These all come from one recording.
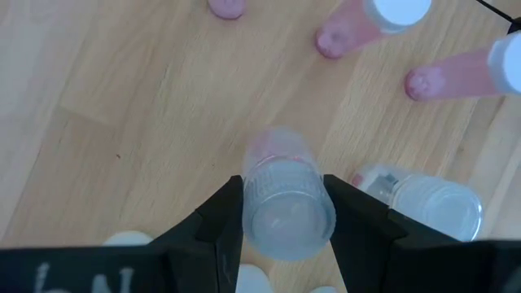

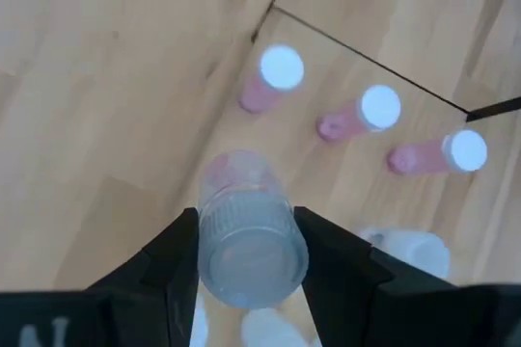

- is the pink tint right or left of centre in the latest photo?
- Right
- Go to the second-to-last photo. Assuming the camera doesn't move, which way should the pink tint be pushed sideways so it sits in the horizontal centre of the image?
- Left
